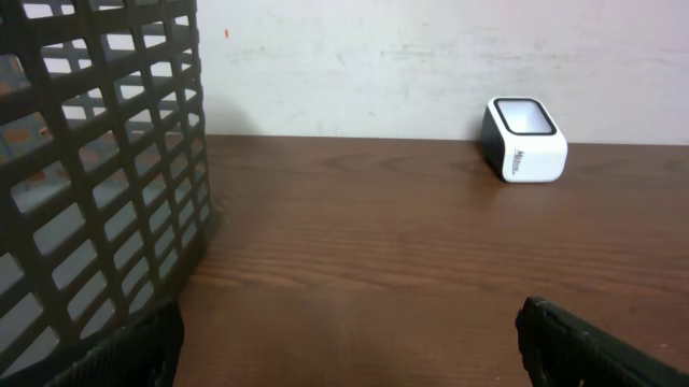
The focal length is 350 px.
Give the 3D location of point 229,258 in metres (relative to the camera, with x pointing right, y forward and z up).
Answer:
(-0.117, 0.349, -0.064)

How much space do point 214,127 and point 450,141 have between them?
1.340 feet

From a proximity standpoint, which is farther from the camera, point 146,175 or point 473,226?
point 473,226

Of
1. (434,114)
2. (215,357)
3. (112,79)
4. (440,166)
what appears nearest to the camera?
(112,79)

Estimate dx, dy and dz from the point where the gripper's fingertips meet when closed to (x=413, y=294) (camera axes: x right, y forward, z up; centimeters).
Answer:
(6.2, 22.0, -5.6)

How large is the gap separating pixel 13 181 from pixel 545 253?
0.413m

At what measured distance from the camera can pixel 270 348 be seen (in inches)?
10.49

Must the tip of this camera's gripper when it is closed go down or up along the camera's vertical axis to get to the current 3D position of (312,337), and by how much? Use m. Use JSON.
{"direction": "down", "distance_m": 0.079}

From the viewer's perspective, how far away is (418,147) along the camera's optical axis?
0.577 m

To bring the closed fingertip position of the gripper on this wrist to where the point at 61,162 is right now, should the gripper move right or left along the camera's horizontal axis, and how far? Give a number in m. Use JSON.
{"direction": "left", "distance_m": 0.126}

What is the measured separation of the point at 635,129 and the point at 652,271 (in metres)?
0.394

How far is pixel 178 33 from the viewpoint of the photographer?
251mm

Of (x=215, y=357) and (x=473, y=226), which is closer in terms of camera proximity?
(x=215, y=357)

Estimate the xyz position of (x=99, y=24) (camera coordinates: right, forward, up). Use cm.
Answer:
(-12.1, 17.0, 8.4)

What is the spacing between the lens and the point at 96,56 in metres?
0.170

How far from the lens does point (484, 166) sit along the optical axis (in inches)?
20.69

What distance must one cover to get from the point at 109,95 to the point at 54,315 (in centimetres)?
11.1

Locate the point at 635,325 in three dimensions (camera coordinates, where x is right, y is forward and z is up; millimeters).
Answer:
(242, 289, -109)

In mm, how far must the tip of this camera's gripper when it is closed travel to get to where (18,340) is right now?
145

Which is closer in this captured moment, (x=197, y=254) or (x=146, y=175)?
(x=146, y=175)

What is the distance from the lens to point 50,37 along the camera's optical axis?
0.143 metres

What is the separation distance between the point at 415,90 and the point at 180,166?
415 millimetres

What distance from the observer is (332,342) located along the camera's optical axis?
273 mm

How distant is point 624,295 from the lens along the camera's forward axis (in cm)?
31.7

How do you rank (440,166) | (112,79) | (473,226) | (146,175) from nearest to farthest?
(112,79), (146,175), (473,226), (440,166)

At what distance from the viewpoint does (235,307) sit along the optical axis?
0.977ft

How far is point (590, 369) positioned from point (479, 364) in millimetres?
221
